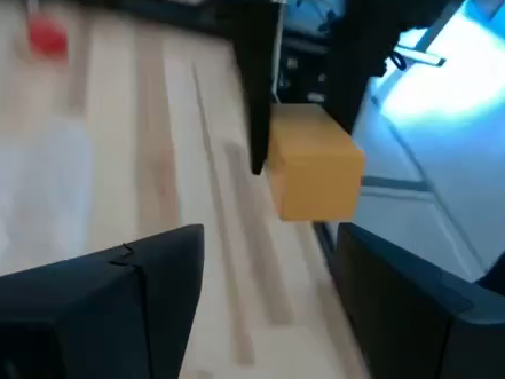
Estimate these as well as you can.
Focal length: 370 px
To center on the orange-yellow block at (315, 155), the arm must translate right.
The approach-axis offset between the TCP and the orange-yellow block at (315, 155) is 33 millimetres.
